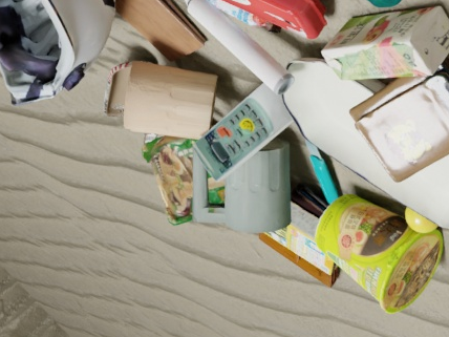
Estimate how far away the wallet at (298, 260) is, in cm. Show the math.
Edges: (258, 237), (338, 276)
Actual size ~ 12.6 cm
Apparent size = sqrt((338 - 258)**2 + (276 - 237)**2) = 89 px
Focal length ~ 960 px
Depth = focal length * actual size / apparent size = 960 * 12.6 / 89 = 135.9 cm
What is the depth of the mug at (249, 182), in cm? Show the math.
Edges: (192, 184), (291, 185)
Actual size ~ 12.1 cm
Apparent size = sqrt((291 - 192)**2 + (185 - 184)**2) = 99 px
Depth = focal length * actual size / apparent size = 960 * 12.1 / 99 = 117.3 cm
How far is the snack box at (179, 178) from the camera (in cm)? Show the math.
Edges: (155, 135), (189, 222)
Actual size ~ 12.6 cm
Apparent size = sqrt((189 - 155)**2 + (222 - 135)**2) = 93 px
Depth = focal length * actual size / apparent size = 960 * 12.6 / 93 = 130.1 cm
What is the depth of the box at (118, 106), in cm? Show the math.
Edges: (121, 62), (147, 142)
Actual size ~ 11.3 cm
Apparent size = sqrt((147 - 121)**2 + (142 - 62)**2) = 84 px
Depth = focal length * actual size / apparent size = 960 * 11.3 / 84 = 129.1 cm
